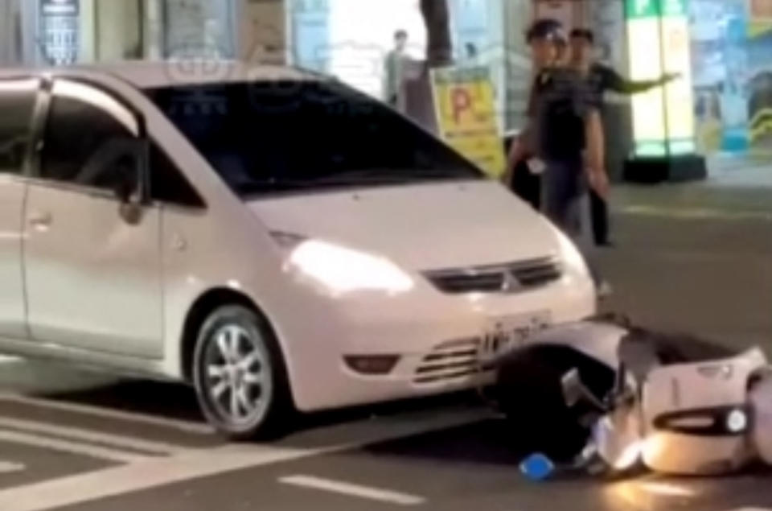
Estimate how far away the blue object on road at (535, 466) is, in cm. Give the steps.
Edges: (518, 466), (555, 466)
True size ≈ 14.5 cm
Size in the image = 555 - 518 = 37 px
Focal length ≈ 2200 px
Depth = focal length · true size / size in the image = 2200 · 14.5 / 37 = 862.2 cm
